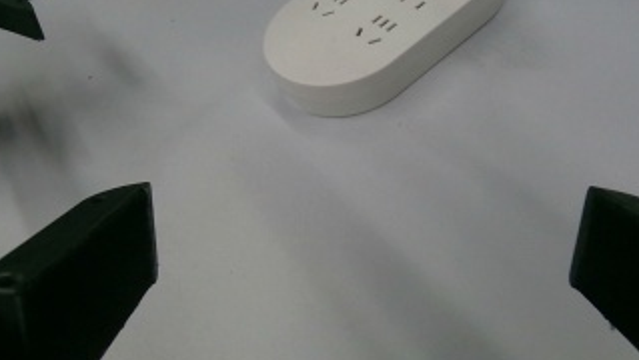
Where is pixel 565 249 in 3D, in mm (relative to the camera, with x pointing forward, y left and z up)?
(199, -112, -31)

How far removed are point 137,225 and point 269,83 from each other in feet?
0.758

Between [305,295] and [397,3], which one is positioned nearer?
[305,295]

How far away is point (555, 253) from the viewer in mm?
199

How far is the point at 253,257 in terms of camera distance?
236 mm

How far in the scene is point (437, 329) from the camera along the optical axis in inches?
7.69

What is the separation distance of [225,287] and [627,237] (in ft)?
0.629

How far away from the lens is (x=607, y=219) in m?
0.081

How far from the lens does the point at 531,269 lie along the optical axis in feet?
0.649

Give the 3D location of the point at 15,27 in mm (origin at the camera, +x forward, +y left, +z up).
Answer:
(269, 193, 97)

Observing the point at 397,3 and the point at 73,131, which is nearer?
the point at 397,3

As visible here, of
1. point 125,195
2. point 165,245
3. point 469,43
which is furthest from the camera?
point 469,43

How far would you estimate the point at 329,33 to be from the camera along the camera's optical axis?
26.7 cm

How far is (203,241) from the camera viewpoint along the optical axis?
25.0 centimetres

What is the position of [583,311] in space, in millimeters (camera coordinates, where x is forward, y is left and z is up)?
(184, -111, -55)

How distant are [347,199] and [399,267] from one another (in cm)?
4.7

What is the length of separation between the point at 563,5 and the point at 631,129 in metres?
0.102

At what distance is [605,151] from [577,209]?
0.121ft

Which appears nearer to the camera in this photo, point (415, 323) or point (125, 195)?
point (125, 195)

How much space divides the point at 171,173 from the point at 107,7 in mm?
232

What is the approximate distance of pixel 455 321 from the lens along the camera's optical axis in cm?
19.5

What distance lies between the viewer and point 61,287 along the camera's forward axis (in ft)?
0.211

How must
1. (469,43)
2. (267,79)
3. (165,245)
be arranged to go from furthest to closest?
(267,79), (469,43), (165,245)
